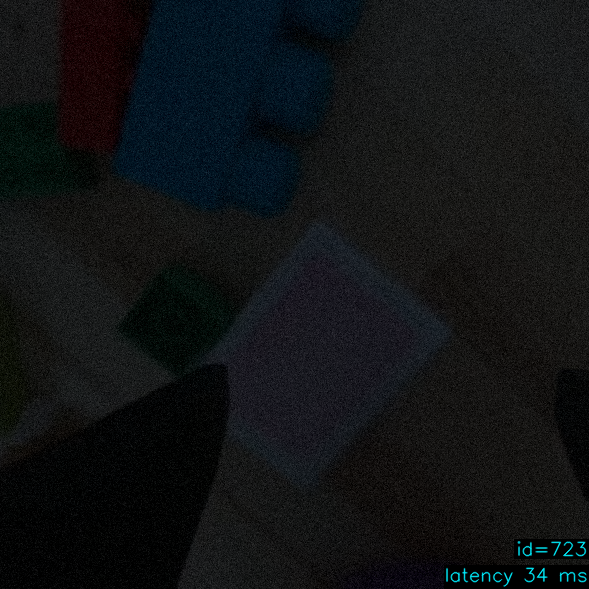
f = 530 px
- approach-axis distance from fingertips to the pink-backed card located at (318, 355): 9.0 centimetres.
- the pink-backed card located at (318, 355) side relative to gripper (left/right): Left.
